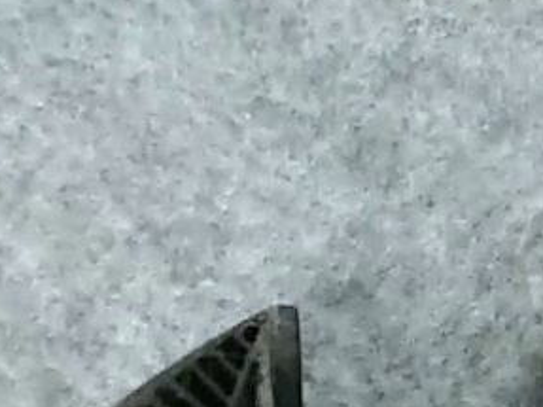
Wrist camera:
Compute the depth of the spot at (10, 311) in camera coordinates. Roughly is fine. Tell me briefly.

In camera coordinates, the spot at (10, 311) has a depth of 5in.

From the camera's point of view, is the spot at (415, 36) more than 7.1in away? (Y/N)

N

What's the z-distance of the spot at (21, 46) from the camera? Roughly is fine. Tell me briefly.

From where the picture was taken, the spot at (21, 46) is about 5in away.

